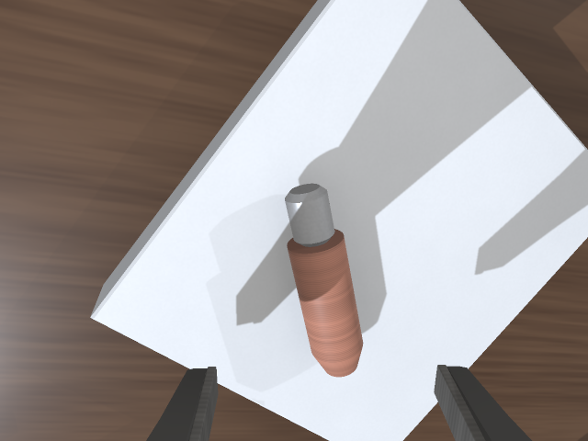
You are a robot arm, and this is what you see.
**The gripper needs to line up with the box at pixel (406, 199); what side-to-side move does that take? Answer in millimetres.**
23 right

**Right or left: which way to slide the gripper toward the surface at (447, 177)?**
right

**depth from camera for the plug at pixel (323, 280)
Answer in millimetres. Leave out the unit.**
111

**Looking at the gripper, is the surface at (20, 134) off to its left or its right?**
left

